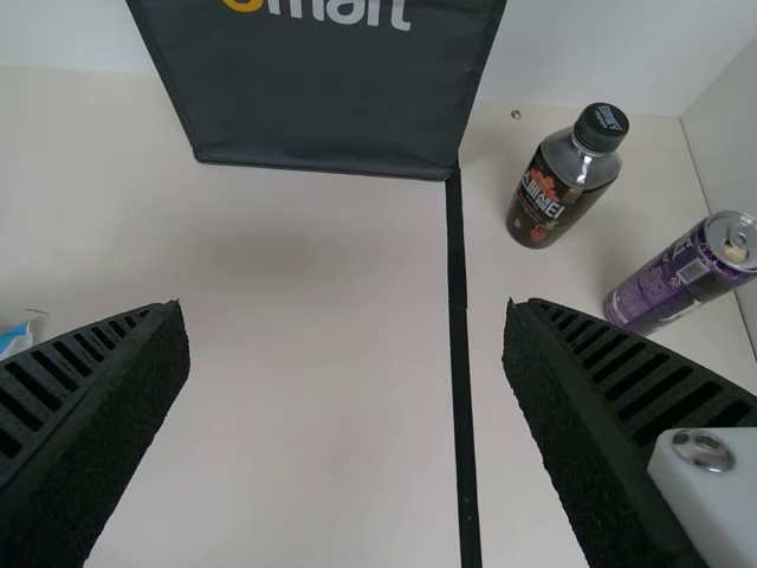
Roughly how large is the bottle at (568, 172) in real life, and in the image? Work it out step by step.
True size ~ 16.3 cm
Opposite edges: (512, 235), (622, 112)
Apparent size = sqrt((622 - 512)**2 + (235 - 112)**2) = 165 px
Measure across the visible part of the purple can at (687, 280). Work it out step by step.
True size ~ 5.5 cm
Opposite edges: (669, 246), (700, 304)
Apparent size = sqrt((700 - 669)**2 + (304 - 246)**2) = 66 px
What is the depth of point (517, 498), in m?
0.402
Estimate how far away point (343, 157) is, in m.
0.521
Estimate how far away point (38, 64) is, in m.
0.569
